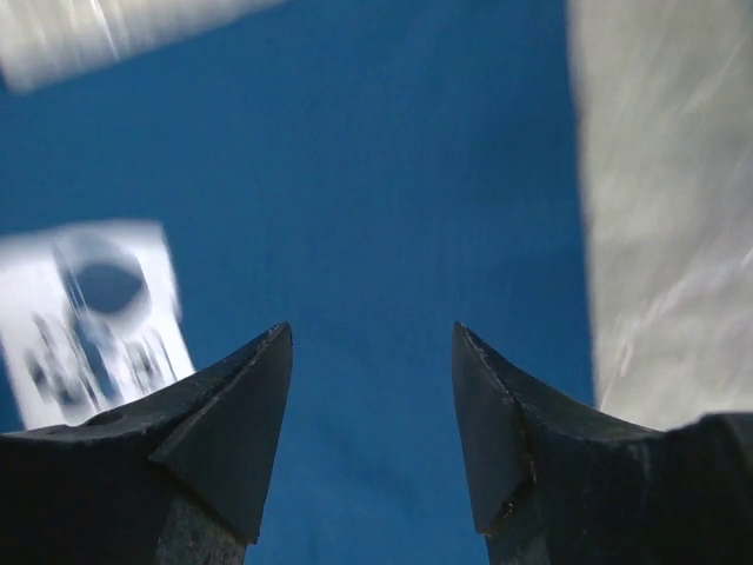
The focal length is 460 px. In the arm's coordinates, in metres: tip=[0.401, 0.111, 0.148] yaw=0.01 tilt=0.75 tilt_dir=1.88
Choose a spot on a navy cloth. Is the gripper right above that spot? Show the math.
Navy cloth: at (354, 167)
Where the gripper would land: (438, 275)
Gap right in the picture ≈ -0.051 m
Gap up in the picture ≈ 0.063 m
Picture right, in the arm's axes = (cos(yaw), sin(yaw)) = (cos(0.01), sin(0.01)) = (1.000, 0.010)
Picture up, in the arm's axes = (-sin(yaw), cos(yaw)) = (-0.010, 1.000)
Move = gap right · picture right + gap up · picture up = -0.051 · (1.000, 0.010) + 0.063 · (-0.010, 1.000) = (-0.052, 0.062) m
Goal = tip + move = (0.401, 0.111) + (-0.052, 0.062) = (0.349, 0.173) m
Length of the move = √((-0.052)² + 0.062²) = 0.081 m
Lined up (within 0.02 m)? 0.081 ≥ 0.02, so no
